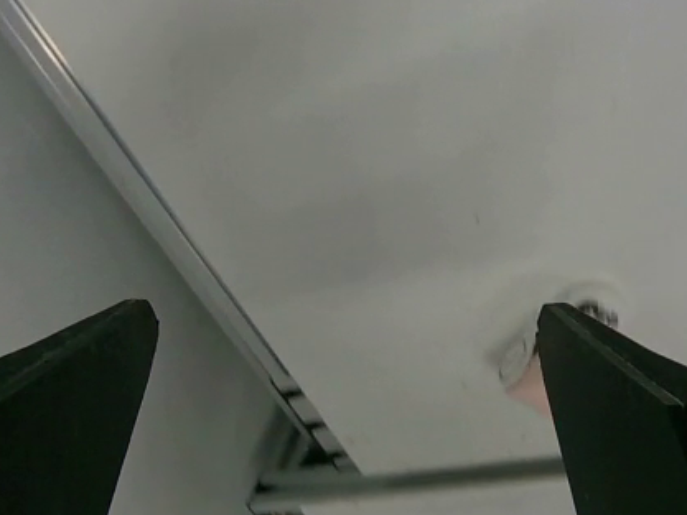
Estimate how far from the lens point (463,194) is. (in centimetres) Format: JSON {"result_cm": 26.6}
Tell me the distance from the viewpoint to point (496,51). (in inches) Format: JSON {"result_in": 9.0}
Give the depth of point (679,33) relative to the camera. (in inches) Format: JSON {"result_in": 8.2}
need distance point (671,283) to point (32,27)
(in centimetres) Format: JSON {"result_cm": 29.3}
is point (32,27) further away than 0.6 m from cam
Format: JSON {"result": false}
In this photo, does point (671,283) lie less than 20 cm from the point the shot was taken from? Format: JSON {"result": false}
